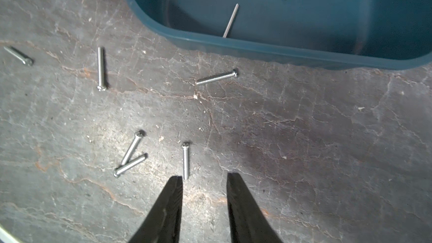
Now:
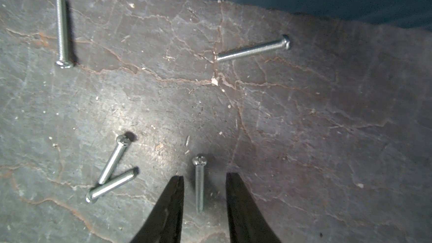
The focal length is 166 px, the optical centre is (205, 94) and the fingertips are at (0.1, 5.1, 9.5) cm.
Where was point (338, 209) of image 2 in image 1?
[272, 173]
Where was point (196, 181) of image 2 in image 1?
[185, 159]
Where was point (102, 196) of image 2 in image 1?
[123, 174]
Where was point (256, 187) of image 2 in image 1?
[223, 162]
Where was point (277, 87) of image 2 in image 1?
[232, 99]
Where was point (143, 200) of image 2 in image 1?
[150, 175]
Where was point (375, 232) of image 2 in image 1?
[295, 187]
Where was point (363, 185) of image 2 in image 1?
[286, 157]
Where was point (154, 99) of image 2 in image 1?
[158, 108]
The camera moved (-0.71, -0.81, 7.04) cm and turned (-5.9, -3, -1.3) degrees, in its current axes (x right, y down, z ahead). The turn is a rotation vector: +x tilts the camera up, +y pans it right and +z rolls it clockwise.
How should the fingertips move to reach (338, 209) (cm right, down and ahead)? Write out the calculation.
Match in image 1: (272, 173)
Lens distortion: small
Corrected for the turn = (272, 173) rotated by (5.9, 3, 1.3) degrees = (278, 156)
Disparity in x = 278 − 338 = -60 px
Pixels from centre = 278 − 205 = 73 px
Depth = (focal length × move right − pixels from centre × move ahead) / disparity = (166 × (-0.71) − 73 × 7.04) / (-60) = (-117.86 − 513.92) / (-60) = -631.78 / (-60) = 10.5 cm
Right of the camera ≈ 8.5 cm
Down from the camera ≈ 6.9 cm
Offset = (right, down, depth) − fingertips = (8.5, 6.9, 10.5) − (0.1, 5.1, 9.5) = (8.4, 1.8, 1.0) cm
If I closed now, would that point be between the fingertips? no
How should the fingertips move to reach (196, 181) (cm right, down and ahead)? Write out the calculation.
Match in image 1: (185, 159)
Lens distortion: small
Corrected for the turn = (185, 159) rotated by (5.9, 3, 1.3) degrees = (193, 139)
Disparity in y = 139 − 181 = -42 px
Pixels from centre = 139 − 94 = 45 px
Depth = (focal length × move down − pixels from centre × move ahead) / disparity = (166 × (-0.81) − 45 × 7.04) / (-42) = (-134.46 − 316.8) / (-42) = -451.26 / (-42) = 10.7 cm
Right of the camera ≈ -0.5 cm
Down from the camera ≈ 5.3 cm
Offset = (right, down, depth) − fingertips = (-0.5, 5.3, 10.7) − (0.1, 5.1, 9.5) = (-0.6, 0.2, 1.2) cm
If I closed now, would that point be between the fingertips? maybe
